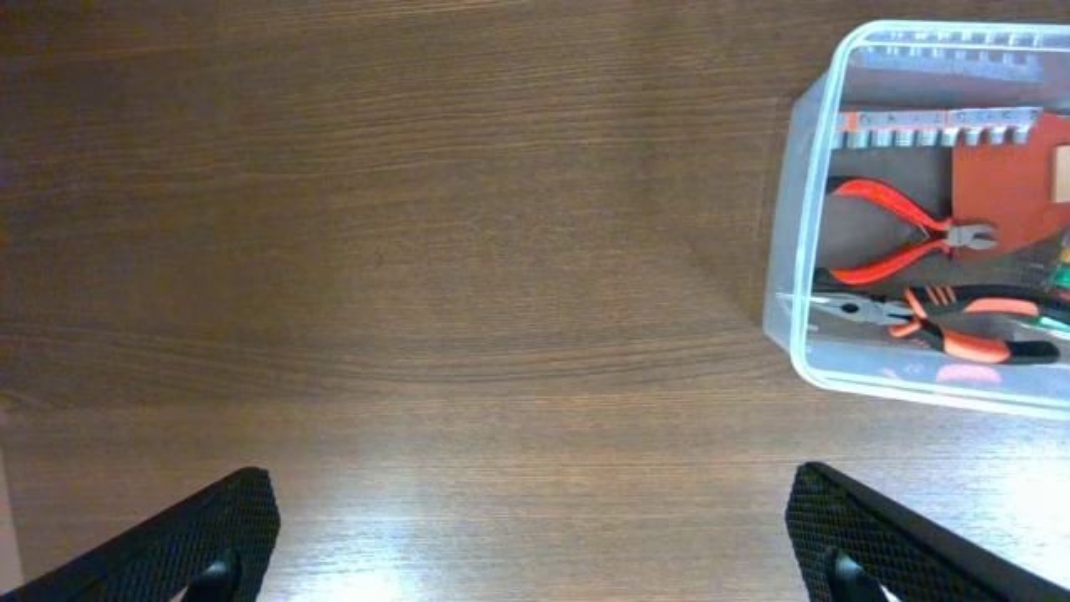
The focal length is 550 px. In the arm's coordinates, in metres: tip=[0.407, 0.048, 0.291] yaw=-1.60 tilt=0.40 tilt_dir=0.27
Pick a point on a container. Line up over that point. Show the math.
Container: at (908, 64)
Going straight down, the gripper lands at: (588, 320)
Error right in the picture: about 0.183 m
Error up in the picture: about 0.156 m
Picture right, in the arm's axes = (cos(yaw), sin(yaw)) = (cos(-1.60), sin(-1.60)) = (-0.029, -1.000)
Picture up, in the arm's axes = (-sin(yaw), cos(yaw)) = (1.000, -0.029)
Move = error right * picture right + error up * picture up = 0.183 * (-0.029, -1.000) + 0.156 * (1.000, -0.029) = (0.151, -0.188) m
Goal = tip + move = (0.407, 0.048) + (0.151, -0.188) = (0.558, -0.140) m
Distance to move = sqrt(0.151^2 + (-0.188)^2) = 0.241 m
Lined up to begin with (within 0.02 m)? 0.241 >= 0.02, so no
